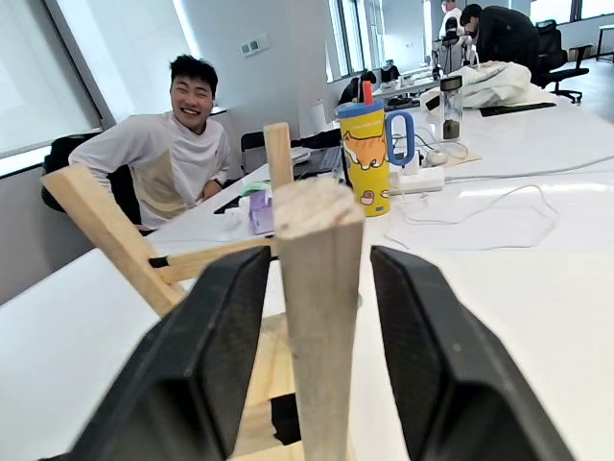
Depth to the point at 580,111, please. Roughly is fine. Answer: It's roughly 89 centimetres from the lens.
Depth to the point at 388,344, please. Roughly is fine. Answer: It's roughly 8 centimetres from the lens.
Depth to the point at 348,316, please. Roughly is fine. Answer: It's roughly 10 centimetres from the lens.
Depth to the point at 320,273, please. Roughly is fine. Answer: It's roughly 9 centimetres from the lens.
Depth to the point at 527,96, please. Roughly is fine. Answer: It's roughly 114 centimetres from the lens.
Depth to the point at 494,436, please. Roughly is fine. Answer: It's roughly 5 centimetres from the lens.
